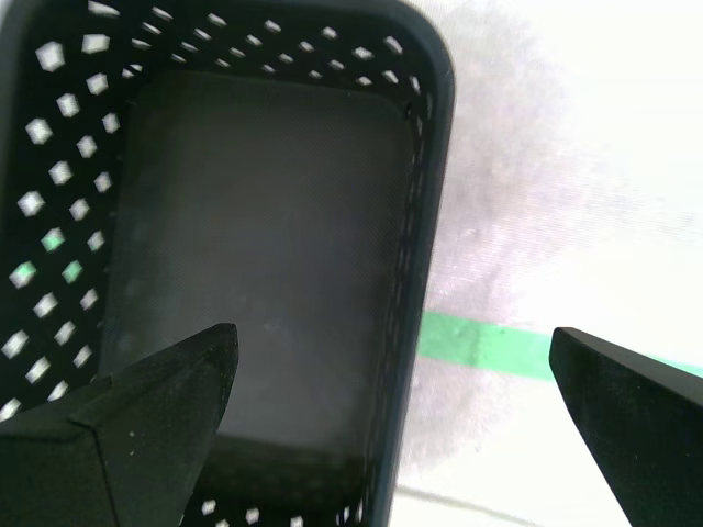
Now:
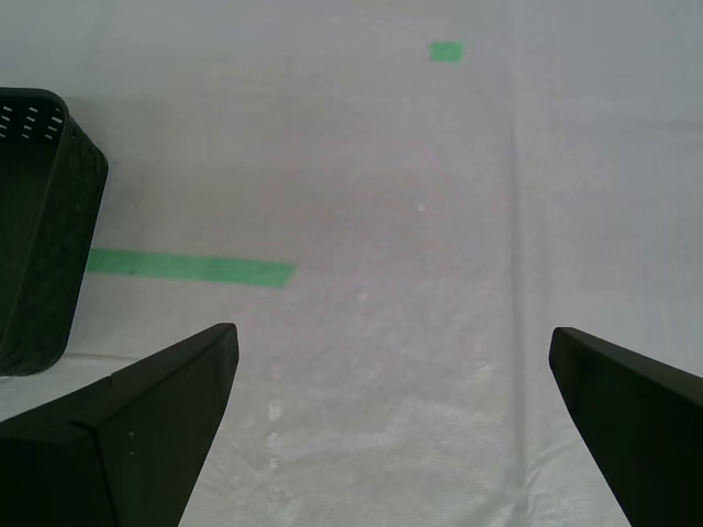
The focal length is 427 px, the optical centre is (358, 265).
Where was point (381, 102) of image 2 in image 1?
out of view
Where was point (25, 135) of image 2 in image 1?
[272, 69]
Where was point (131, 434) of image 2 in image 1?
on the gripper
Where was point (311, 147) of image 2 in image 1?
out of view
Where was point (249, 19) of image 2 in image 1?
out of view
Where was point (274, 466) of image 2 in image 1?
out of view
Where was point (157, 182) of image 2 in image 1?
[514, 187]
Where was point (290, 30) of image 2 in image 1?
out of view
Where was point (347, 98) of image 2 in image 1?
out of view
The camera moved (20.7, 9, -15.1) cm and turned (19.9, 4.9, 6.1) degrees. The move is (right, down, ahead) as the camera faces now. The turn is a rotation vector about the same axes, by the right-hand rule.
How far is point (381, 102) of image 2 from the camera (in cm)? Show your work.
In image 1: out of view, so can't triangulate
Depth: about 35.3 cm
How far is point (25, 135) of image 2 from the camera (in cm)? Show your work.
In image 1: (272, 69)
Lens distortion: small
Corrected for the turn = (272, 69) rotated by (-19.9, -4.9, -6.1) degrees = (231, 238)
Shift in x = 231 - 25 = 206 px
Pixels from centre = 231 - 358 = -127 px
Depth = (focal length * move right - pixels from centre * move ahead) / shift = (427 * 20.7 - (-127) * (-15.1)) / 206 = (8838.9 - 1917.7) / 206 = 6921.2 / 206 = 33.6 cm
